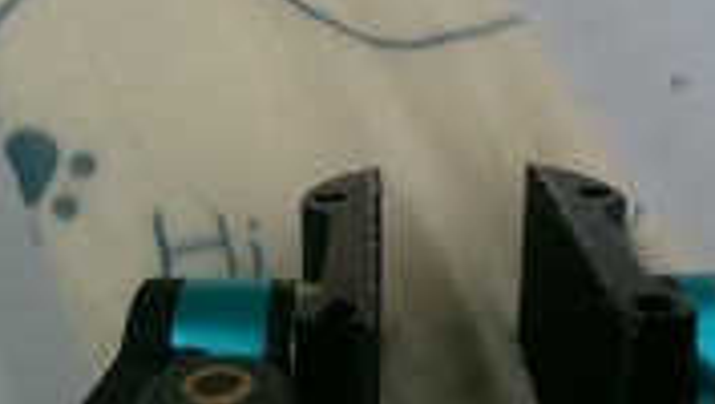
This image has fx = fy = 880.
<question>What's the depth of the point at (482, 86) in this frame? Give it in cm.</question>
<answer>10.8 cm</answer>
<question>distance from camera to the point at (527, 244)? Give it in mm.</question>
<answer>96 mm</answer>
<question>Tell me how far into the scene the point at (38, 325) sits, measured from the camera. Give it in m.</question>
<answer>0.117 m</answer>
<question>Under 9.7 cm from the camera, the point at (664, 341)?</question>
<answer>yes</answer>
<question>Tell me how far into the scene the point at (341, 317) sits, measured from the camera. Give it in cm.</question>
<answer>7.3 cm</answer>
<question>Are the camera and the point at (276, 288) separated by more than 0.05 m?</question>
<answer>yes</answer>
